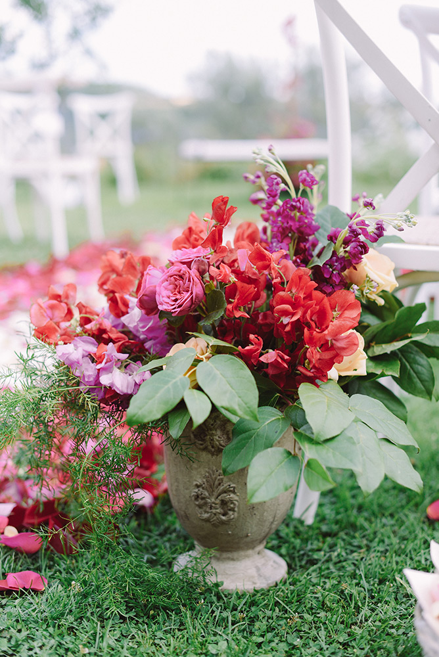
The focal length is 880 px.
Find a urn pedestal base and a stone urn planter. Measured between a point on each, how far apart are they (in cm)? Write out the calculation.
Urn pedestal base: pixel (235, 567), depth ≈ 135.0 cm
Stone urn planter: pixel (225, 510), depth ≈ 127.9 cm
Offset across the image ≈ 10.4 cm
Depth offset = 135.0 - 127.9 = 7.1 cm
Distance = √(offset across the image² + depth offset²) = √(10.4² + 7.1²) = 12.6 cm
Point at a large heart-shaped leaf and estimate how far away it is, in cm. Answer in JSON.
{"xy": [381, 419], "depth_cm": 117.2}
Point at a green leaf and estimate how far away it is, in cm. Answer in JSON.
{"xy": [367, 456], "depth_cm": 111.0}
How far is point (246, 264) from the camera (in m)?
1.22
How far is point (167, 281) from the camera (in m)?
1.23
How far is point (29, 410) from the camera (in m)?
1.29
